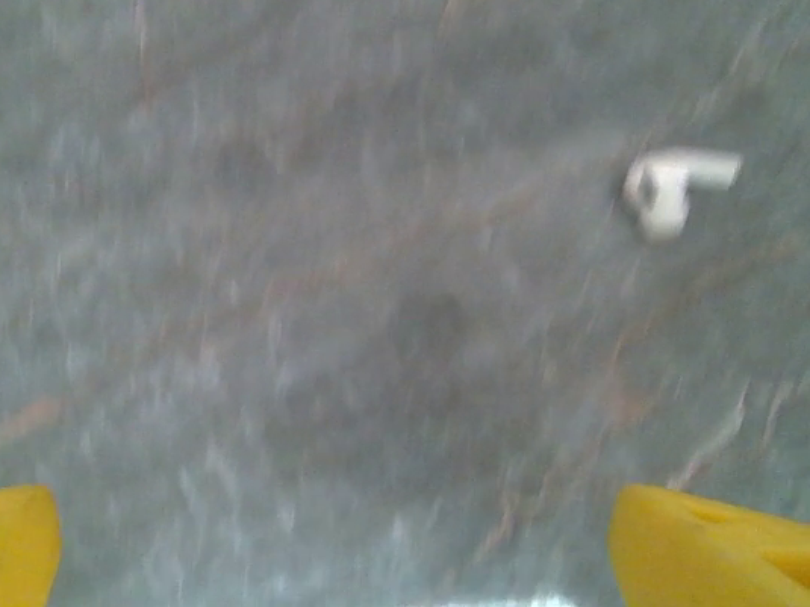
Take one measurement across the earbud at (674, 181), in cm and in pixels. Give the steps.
Real span ≈ 3.1 cm
Opposite edges: (633, 221), (707, 149)
Span in the image = √((707 − 633)² + (221 − 149)²) = 103 px
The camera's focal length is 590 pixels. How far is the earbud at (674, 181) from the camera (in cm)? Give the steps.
Distance = focal length × real span ÷ span in the image = 590 × 3.1 ÷ 103 = 17.8 cm
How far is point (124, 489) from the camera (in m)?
0.20
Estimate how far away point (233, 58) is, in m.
0.20
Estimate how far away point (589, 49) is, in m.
0.18
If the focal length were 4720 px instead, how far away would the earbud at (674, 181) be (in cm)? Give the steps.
Distance = focal length × real span ÷ span in the image = 4720 × 3.1 ÷ 103 = 142.1 cm
